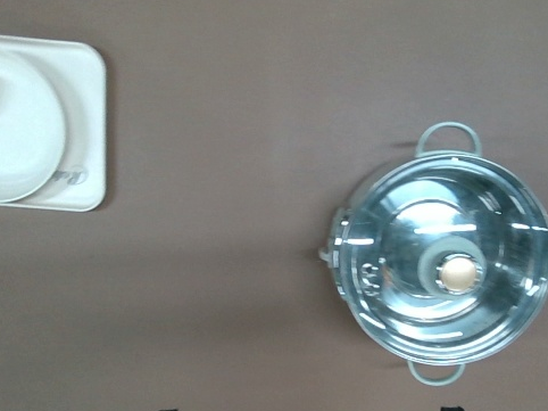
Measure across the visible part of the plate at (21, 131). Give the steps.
Physical span ≈ 18.4 cm
Opposite edges: (20, 57), (20, 198)
Span in pixels = 198 − 57 = 141 px
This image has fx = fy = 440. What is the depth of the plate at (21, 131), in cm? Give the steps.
Depth = focal length × physical span ÷ span in pixels = 440 × 18.4 ÷ 141 = 57.4 cm
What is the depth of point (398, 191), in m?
0.574
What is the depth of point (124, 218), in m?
0.610
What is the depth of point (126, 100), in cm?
58.6
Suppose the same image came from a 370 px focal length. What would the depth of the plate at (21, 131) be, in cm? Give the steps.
Depth = focal length × physical span ÷ span in pixels = 370 × 18.4 ÷ 141 = 48.3 cm
